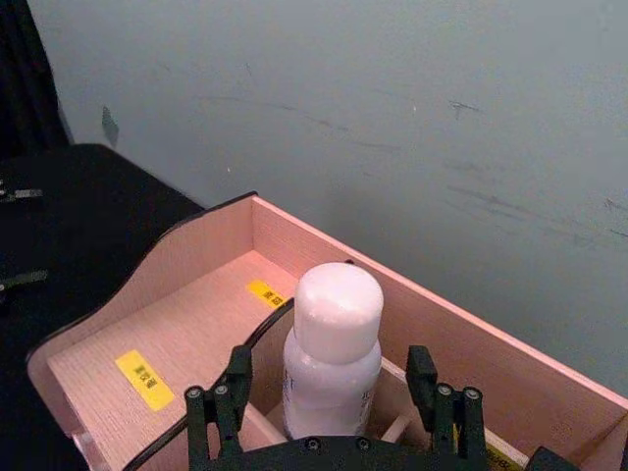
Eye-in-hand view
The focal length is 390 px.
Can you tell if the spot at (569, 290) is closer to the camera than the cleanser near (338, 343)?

nope

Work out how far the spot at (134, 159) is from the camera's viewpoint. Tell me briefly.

Roughly 67.5 centimetres.

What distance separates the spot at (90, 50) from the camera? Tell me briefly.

Estimated at 61.5 centimetres.

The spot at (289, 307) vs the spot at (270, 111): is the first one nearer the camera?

yep

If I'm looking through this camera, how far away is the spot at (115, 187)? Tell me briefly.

Its depth is about 60.0 centimetres.

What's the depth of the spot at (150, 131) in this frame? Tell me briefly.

Depth: 59.5 centimetres.

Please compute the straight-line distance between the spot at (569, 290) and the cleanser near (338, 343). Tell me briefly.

Close to 21.3 centimetres.

